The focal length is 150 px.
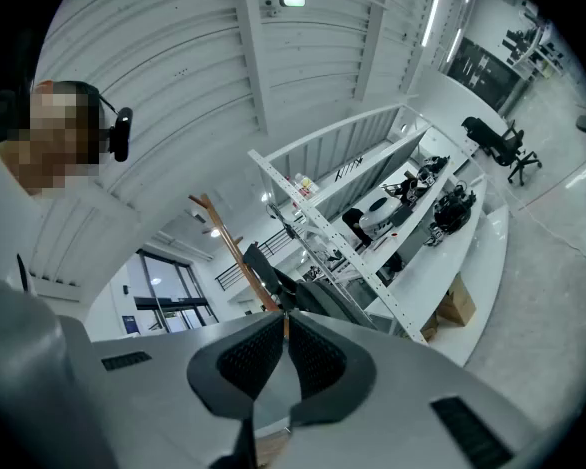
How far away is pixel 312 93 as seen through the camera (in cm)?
170.8

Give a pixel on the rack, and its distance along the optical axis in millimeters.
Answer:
(235,250), 532 millimeters

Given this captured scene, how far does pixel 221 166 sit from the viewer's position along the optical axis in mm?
1814

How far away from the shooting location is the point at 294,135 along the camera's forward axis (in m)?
2.222

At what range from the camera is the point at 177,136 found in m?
1.143

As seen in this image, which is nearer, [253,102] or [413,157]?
[253,102]

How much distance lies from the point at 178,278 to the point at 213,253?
96.23 inches

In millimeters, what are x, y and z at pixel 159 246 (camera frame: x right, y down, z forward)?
(-4670, 426, 4244)

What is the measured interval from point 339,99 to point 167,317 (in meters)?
6.779

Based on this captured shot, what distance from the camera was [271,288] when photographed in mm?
389

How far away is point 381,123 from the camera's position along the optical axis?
139.2cm

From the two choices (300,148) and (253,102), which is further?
(253,102)

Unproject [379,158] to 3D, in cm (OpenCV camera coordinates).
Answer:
(59.9, -52.2, 90.8)

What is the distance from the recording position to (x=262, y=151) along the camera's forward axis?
2077 mm

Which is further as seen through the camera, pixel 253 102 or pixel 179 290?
pixel 179 290

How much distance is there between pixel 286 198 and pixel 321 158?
497 millimetres

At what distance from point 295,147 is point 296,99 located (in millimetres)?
1447

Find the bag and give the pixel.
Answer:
(302, 294)

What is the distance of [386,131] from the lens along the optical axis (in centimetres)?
164.2
